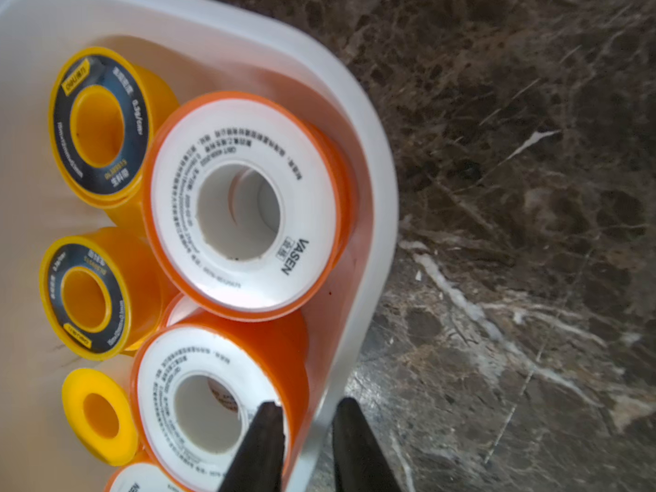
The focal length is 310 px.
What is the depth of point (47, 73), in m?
0.131
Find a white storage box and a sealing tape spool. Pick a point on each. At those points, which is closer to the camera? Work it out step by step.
White storage box: pixel (10, 458), depth ≈ 16.3 cm
Sealing tape spool: pixel (282, 210), depth ≈ 9.6 cm
Compare the depths: 9.6 < 16.3
Closer to the camera: sealing tape spool
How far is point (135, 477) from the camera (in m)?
0.139
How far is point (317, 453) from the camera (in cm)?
9.7
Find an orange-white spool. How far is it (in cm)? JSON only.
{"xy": [214, 366], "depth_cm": 10.9}
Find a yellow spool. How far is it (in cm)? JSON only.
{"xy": [106, 289], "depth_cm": 13.0}
